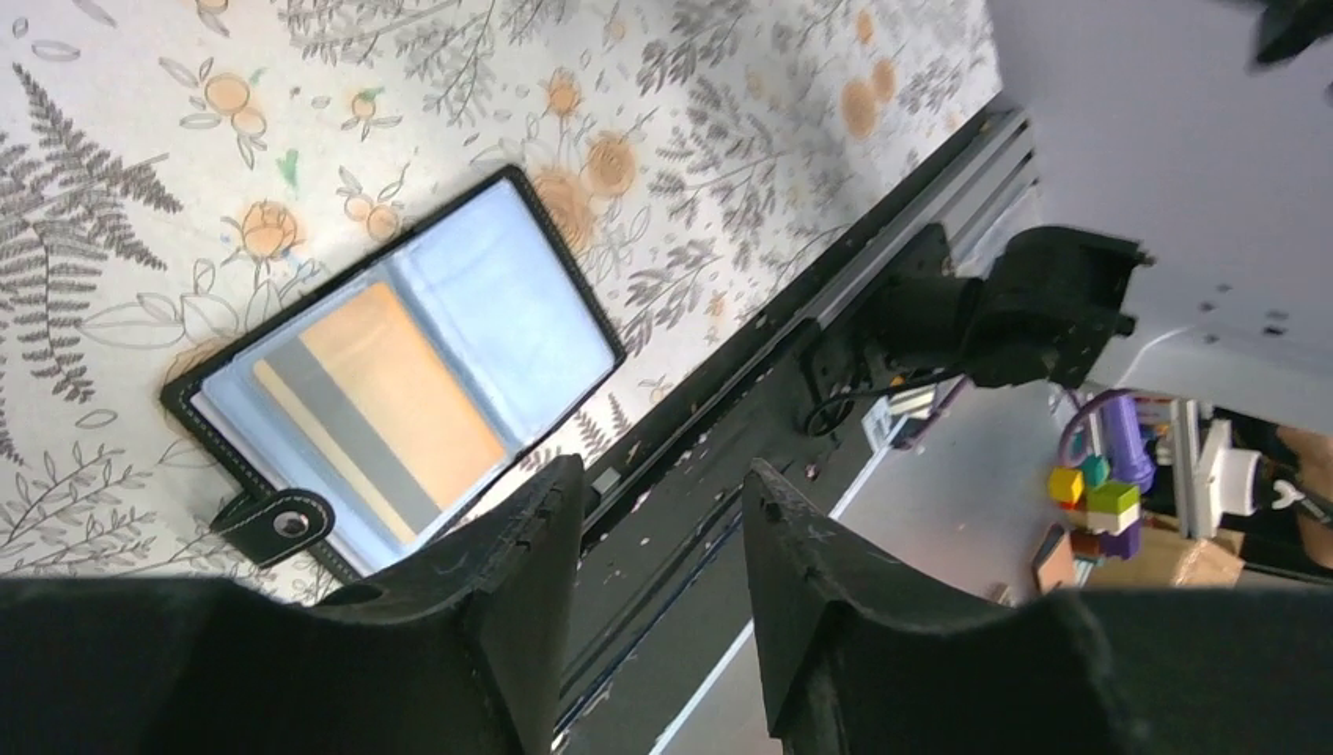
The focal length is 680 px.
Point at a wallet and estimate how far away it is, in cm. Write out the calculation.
Pixel: (368, 409)
Endpoints: (219, 514), (584, 279)
Span in pixels = √((584 − 219)² + (514 − 279)²) = 434 px
Actual span ≈ 16.5 cm
Distance = focal length × actual span ÷ span in pixels = 680 × 16.5 ÷ 434 = 25.9 cm
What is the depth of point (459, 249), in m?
0.27
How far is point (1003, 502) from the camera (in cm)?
66.2
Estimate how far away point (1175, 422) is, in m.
0.98
